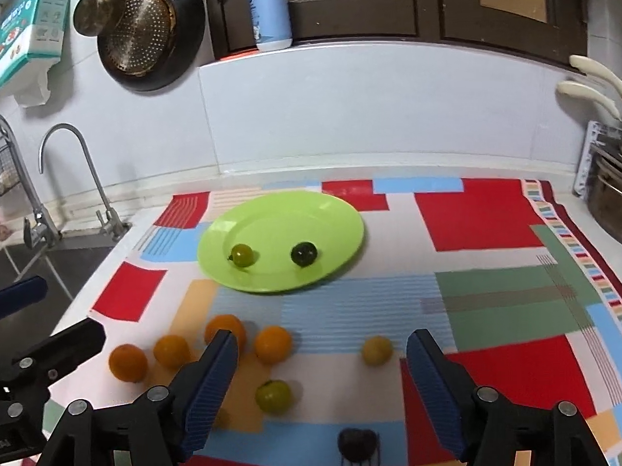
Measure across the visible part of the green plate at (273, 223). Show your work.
Real span ≈ 21.5 cm
Opposite edges: (198, 260), (363, 223)
Span in pixels = √((363 - 198)² + (260 - 223)²) = 169 px
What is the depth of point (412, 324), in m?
0.275
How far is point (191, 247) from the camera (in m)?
0.413
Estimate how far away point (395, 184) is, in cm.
47.8
